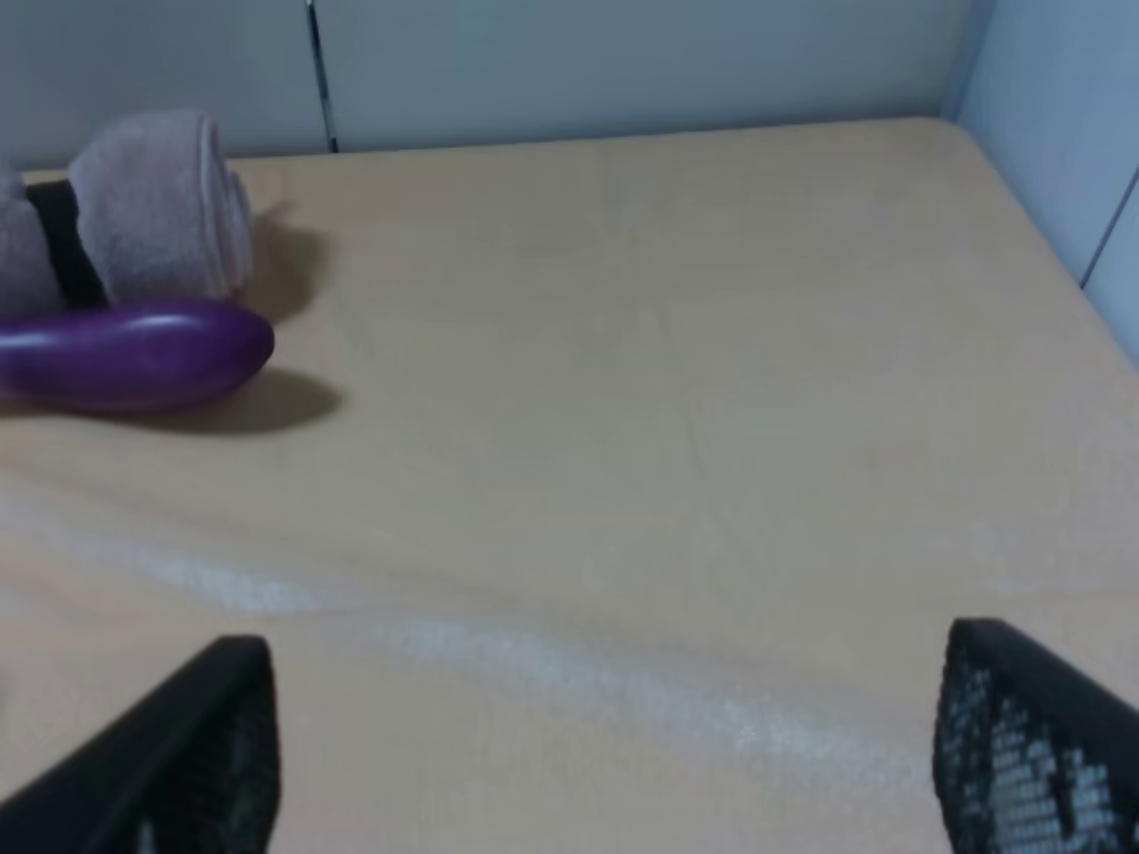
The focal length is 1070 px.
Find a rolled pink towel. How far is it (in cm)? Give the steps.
Location: (161, 205)
Opposite edges: (77, 222), (245, 195)
Apparent span = √((245 − 77)² + (222 − 195)²) = 170 px
True span ≈ 8.2 cm
Depth = focal length × true span / apparent span = 1070 × 8.2 / 170 = 51.6 cm
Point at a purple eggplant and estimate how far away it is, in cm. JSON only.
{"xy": [134, 353], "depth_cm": 48.1}
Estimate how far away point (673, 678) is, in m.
0.424
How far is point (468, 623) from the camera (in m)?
0.443
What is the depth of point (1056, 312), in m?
0.570
